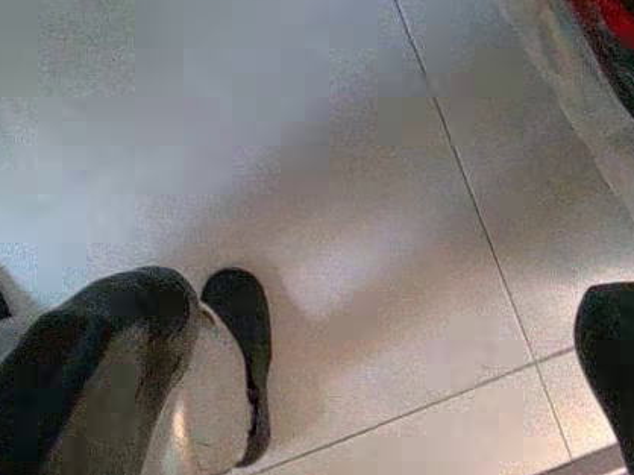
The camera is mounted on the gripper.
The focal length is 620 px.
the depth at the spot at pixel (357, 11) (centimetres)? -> 62.6 centimetres.
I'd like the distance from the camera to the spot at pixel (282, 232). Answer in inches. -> 25.2 inches.
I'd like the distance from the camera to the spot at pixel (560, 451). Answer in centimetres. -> 65.6 centimetres.
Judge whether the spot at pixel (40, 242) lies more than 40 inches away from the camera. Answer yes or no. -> No.
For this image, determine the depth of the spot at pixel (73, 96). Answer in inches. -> 25.0 inches.
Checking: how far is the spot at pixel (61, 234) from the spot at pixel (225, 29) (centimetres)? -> 26.9 centimetres.
